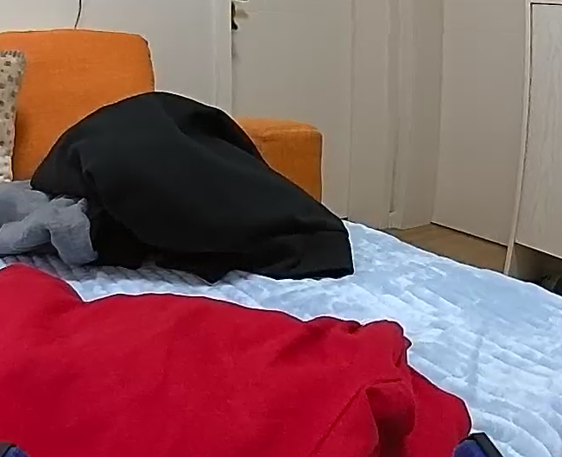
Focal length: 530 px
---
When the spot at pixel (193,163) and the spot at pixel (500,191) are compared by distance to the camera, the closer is the spot at pixel (193,163).
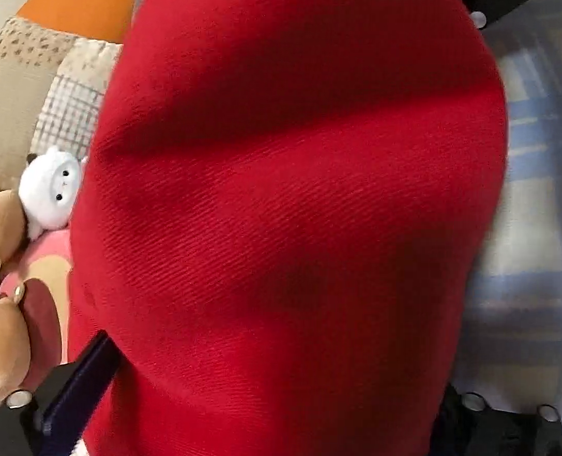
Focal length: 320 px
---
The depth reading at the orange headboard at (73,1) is 0.57 m.
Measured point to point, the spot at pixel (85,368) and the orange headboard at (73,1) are 0.97 m apart.
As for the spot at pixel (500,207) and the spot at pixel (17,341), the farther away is the spot at pixel (17,341).
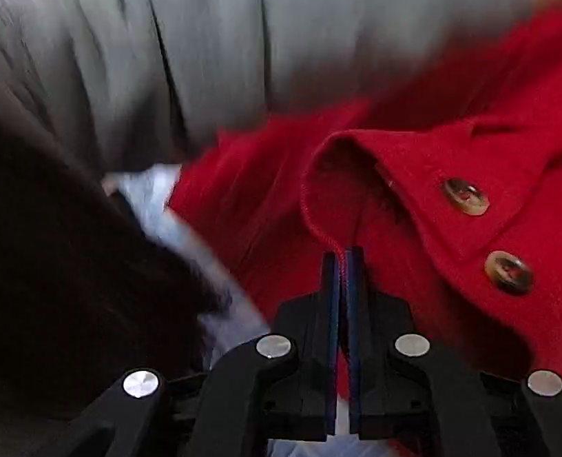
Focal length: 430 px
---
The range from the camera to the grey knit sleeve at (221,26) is 0.20 m.
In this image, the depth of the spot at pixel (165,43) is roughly 0.20 m.
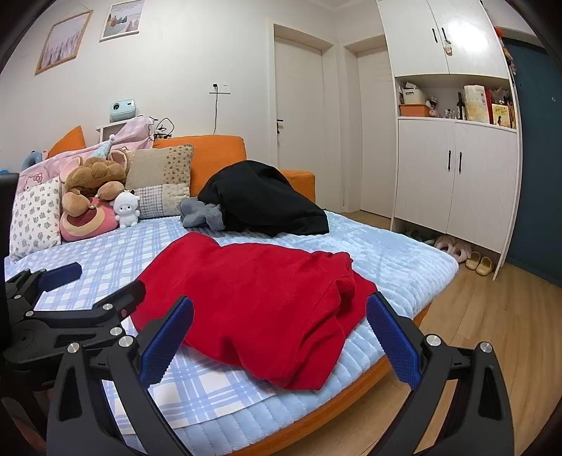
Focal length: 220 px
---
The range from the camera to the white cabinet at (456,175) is 0.83 m.
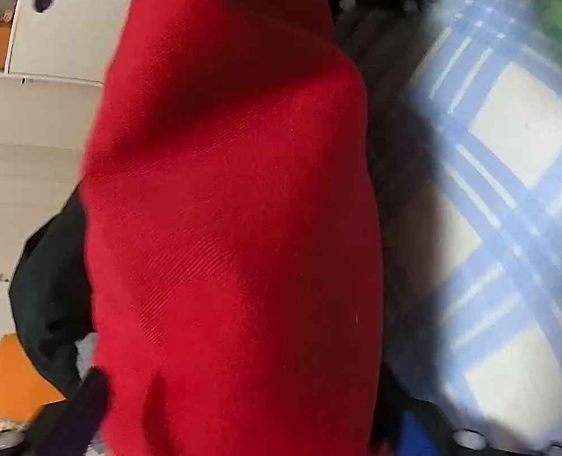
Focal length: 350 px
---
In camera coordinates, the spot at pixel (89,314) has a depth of 0.36 m.
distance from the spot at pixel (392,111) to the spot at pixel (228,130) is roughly 0.09 m
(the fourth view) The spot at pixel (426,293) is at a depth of 0.21 m.
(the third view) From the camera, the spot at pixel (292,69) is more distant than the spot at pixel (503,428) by 0.15 m.
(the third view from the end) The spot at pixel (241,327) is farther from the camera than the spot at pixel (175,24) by 0.16 m.
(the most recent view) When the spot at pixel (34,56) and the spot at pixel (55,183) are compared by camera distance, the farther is the spot at pixel (55,183).
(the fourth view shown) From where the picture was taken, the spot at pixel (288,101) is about 1.61 m away.
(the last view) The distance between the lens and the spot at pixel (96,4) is 0.86 m.
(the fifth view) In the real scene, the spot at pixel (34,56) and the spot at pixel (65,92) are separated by 0.71 m, point to point.
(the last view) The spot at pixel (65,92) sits 1.52 m from the camera.
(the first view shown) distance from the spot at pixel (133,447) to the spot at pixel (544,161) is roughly 1.29 m
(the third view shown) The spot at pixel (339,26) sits 0.20 m from the camera.
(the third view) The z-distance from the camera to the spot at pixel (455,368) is 0.07 m.
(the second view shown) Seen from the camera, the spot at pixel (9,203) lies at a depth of 0.35 m.
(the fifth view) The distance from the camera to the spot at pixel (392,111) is 0.14 m.
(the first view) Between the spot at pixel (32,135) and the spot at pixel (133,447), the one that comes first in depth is the spot at pixel (133,447).
